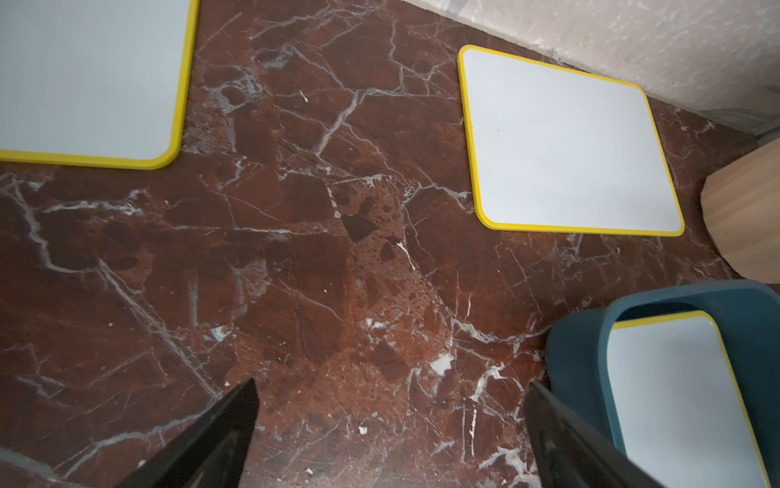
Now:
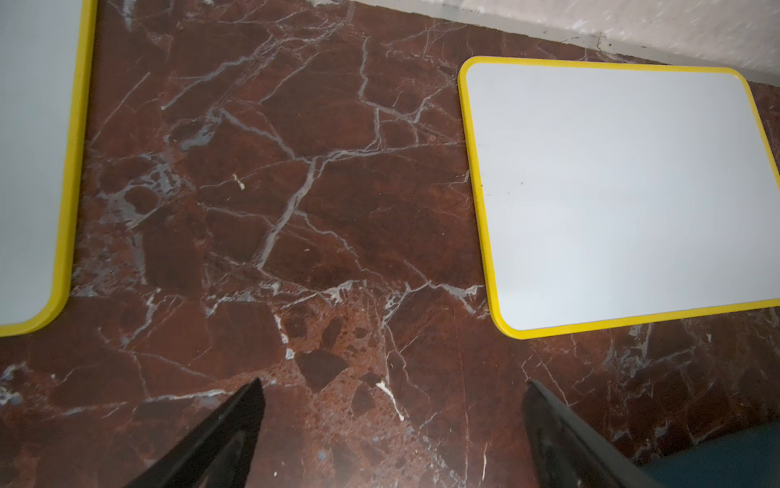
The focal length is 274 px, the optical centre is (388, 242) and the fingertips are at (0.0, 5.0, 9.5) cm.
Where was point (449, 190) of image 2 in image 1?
[449, 128]
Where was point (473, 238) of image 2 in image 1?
[465, 161]
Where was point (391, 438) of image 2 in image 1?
[406, 279]
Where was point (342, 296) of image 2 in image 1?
[375, 183]
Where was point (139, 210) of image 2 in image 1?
[231, 102]
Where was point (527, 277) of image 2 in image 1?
[502, 189]
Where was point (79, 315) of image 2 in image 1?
[186, 165]
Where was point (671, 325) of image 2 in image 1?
[594, 238]
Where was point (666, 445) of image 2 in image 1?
[589, 308]
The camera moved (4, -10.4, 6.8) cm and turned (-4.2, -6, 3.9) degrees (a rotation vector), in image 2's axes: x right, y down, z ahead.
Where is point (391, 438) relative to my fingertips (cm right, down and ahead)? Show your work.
Match in image 1: (406, 279)
Lens distortion: small
With the camera's turn undone = (406, 279) rotated by (4.2, 6, -3.9) degrees = (437, 257)
Shift in y = 257 − 438 = -181 px
Pixels from centre = 257 − 242 = 15 px
Depth = (focal length × move down − pixels from centre × move ahead) / shift = (274 × (-10.4) − 15 × 6.8) / (-181) = (-2849.6 − 102) / (-181) = -2951.6 / (-181) = 16.3 cm
Right of the camera ≈ 0.2 cm
Down from the camera ≈ 10.9 cm
Offset = (right, down, depth) − fingertips = (0.2, 10.9, 16.3) − (0.0, 5.0, 9.5) = (0.2, 5.9, 6.8) cm
Between the fingers? no
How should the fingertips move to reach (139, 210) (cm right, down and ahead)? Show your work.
Match in image 1: (231, 102)
Lens distortion: small, but non-square pixels can throw off triangulation
Depth ≈ 17.5 cm
Right of the camera ≈ -16.0 cm
Down from the camera ≈ -1.9 cm
Offset = (right, down, depth) − fingertips = (-16.0, -1.9, 17.5) − (0.0, 5.0, 9.5) = (-16.0, -6.9, 8.0) cm
Between the fingers? no
